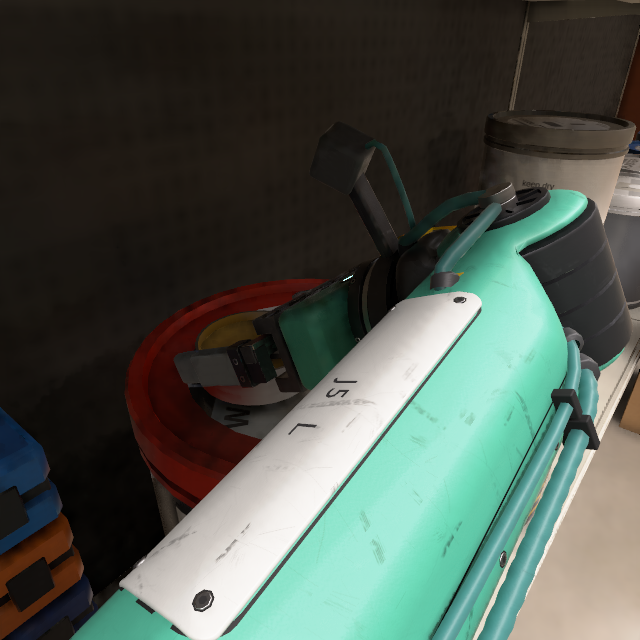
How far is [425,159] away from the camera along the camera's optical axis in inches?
38.62

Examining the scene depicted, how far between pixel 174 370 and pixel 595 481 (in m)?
0.980

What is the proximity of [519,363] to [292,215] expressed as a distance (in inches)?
23.80

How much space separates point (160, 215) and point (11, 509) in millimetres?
348

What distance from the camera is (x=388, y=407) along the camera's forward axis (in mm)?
134

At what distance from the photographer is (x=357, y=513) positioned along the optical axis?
115 millimetres

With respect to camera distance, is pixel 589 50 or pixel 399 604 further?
pixel 589 50

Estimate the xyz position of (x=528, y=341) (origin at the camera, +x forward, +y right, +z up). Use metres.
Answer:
(0.161, 0.066, -0.007)

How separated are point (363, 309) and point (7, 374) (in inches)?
15.16

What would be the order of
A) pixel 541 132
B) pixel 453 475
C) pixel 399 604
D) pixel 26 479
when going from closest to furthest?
pixel 399 604 < pixel 453 475 < pixel 26 479 < pixel 541 132

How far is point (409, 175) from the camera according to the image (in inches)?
37.50

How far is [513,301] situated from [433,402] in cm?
5.6

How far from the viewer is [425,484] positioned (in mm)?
122

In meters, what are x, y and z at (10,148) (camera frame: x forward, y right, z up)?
(0.422, -0.256, 0.142)

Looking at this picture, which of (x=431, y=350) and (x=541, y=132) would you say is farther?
(x=541, y=132)

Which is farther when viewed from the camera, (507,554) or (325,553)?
(507,554)

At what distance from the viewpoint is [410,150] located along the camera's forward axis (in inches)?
36.48

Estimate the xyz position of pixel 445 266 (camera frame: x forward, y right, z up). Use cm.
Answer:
(18.6, 4.6, 1.9)

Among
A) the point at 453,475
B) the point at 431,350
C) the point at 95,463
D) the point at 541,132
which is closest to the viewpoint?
the point at 453,475

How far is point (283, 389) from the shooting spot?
0.971 feet

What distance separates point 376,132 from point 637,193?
2.629 ft

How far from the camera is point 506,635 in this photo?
11.8 cm

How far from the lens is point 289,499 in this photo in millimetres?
114
